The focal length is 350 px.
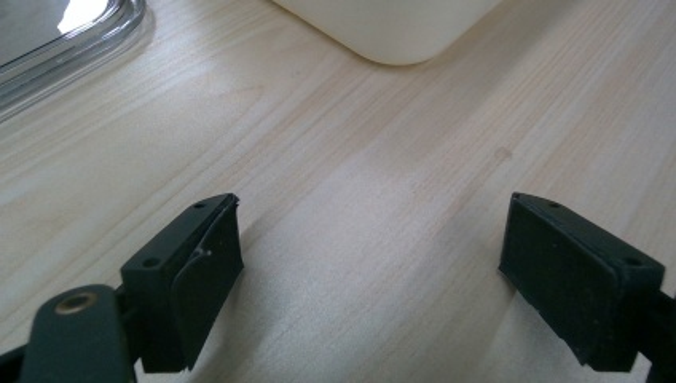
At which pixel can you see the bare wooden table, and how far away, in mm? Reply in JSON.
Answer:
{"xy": [383, 160], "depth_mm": 119}

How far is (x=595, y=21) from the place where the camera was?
0.522 ft

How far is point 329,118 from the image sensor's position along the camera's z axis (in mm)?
128

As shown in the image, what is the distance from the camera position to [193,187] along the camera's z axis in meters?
0.113

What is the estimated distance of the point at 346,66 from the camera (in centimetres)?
14.2

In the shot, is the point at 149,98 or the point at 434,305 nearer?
the point at 434,305

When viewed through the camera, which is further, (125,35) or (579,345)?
(125,35)

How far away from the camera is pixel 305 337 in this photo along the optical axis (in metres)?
0.092

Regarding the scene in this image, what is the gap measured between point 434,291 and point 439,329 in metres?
0.010

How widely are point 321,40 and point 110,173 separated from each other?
0.097m

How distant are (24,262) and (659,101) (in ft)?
0.750

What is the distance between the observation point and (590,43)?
151mm

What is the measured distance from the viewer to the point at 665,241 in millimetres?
106

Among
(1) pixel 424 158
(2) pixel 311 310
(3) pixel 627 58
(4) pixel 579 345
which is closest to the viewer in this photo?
(4) pixel 579 345

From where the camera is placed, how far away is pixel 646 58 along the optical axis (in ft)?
0.483

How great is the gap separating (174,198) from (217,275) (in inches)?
1.78

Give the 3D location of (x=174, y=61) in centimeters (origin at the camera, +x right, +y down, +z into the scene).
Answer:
(-6.7, -5.3, 14.2)

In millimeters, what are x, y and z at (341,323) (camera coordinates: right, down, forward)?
(1, 36, 94)
